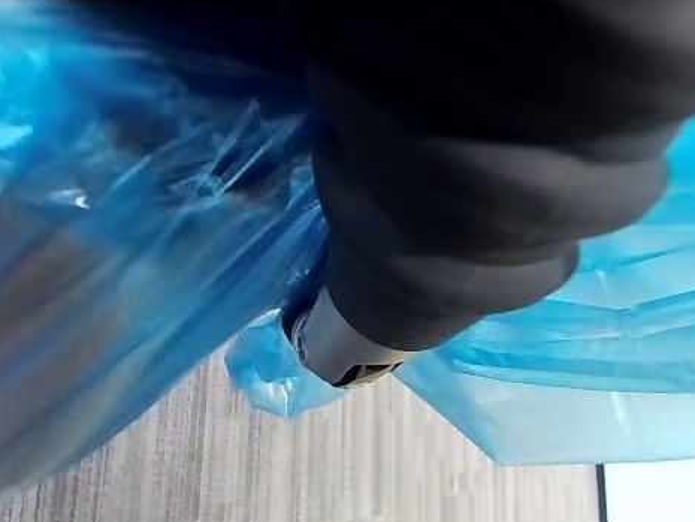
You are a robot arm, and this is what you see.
1. What's the camera's distance to the spot at pixel (x=420, y=328) (m)? Answer in a sentence.
The camera is separated from the spot at pixel (x=420, y=328) by 0.094 meters.
2. What's the range from the camera to the spot at pixel (x=109, y=169) (m)? Answer in a sentence.
The spot at pixel (x=109, y=169) sits 0.087 meters from the camera.
3. Q: distance between the spot at pixel (x=109, y=169) and the spot at pixel (x=168, y=27) (m)? Answer in a sentence.
In the real scene, the spot at pixel (x=109, y=169) and the spot at pixel (x=168, y=27) are separated by 0.028 meters, point to point.
4. Can you estimate how far the spot at pixel (x=223, y=421) is from the spot at pixel (x=199, y=255) (m)? Answer in a sentence.
The spot at pixel (x=199, y=255) and the spot at pixel (x=223, y=421) sit about 0.703 meters from each other.
5. what depth is the spot at pixel (x=199, y=255) at
[m] Answer in a sentence.
The estimated depth of the spot at pixel (x=199, y=255) from the camera is 0.105 meters.
6. What's the depth of the spot at pixel (x=223, y=421) in this frame (m)? Answer in a sentence.
The estimated depth of the spot at pixel (x=223, y=421) from the camera is 0.731 meters.
7. Please identify which of the spot at pixel (x=168, y=27) and the spot at pixel (x=21, y=338) is nearest the camera. Answer in a sentence.
For the spot at pixel (x=168, y=27) versus the spot at pixel (x=21, y=338), closer to the camera is the spot at pixel (x=168, y=27).
8. So how far away from us is the spot at pixel (x=343, y=124) in this picture (m)? Answer in a sentence.
The camera is separated from the spot at pixel (x=343, y=124) by 0.067 meters.
